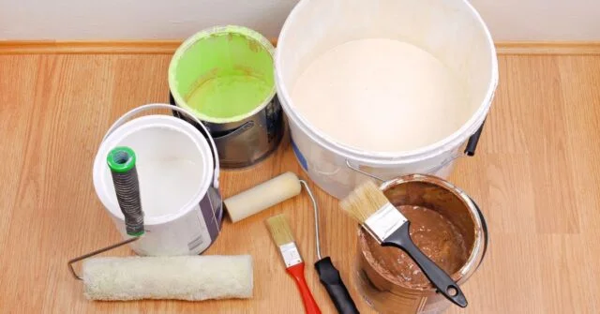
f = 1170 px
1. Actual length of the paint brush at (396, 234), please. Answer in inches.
8.0 in
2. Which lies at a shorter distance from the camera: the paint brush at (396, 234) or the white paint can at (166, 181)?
the paint brush
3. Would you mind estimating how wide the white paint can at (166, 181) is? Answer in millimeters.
170 mm
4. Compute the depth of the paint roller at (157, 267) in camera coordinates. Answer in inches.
63.4 in
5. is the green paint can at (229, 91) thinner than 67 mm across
no
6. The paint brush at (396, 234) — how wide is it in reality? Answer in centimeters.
4.5 cm
